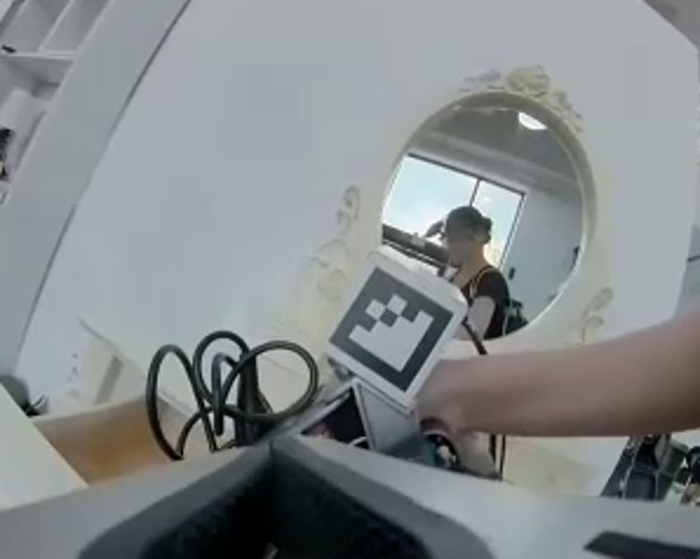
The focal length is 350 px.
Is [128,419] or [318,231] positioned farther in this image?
[318,231]

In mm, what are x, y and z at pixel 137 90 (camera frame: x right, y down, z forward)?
(-690, -646, 954)

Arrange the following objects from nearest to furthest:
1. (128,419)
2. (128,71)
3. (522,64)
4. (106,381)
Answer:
(128,419) → (106,381) → (522,64) → (128,71)

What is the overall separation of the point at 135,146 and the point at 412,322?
42.90 inches

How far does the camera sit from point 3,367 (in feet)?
2.749

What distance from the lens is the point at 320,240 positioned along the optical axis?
784mm

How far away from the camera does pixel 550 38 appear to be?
0.767m

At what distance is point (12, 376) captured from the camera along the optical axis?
0.859 meters

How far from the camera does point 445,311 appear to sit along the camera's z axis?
0.663 feet

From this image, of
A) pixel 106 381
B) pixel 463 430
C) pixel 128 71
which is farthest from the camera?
pixel 128 71

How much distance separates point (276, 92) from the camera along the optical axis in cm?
85.8

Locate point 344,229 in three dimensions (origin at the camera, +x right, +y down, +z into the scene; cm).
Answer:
(-1.1, -11.1, 77.9)

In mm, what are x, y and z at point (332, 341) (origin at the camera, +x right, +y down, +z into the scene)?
(-10, 36, 204)

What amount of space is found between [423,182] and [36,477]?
2.691ft

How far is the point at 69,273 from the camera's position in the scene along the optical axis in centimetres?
90.1

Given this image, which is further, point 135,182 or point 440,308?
point 135,182

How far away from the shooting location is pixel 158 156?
0.898 metres

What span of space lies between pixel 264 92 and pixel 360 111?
0.913 ft

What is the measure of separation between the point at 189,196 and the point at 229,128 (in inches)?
8.56

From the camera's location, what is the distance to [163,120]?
915 millimetres

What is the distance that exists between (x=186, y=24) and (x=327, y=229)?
0.933 metres

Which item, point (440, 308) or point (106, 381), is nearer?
point (440, 308)

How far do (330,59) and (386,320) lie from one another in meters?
0.880
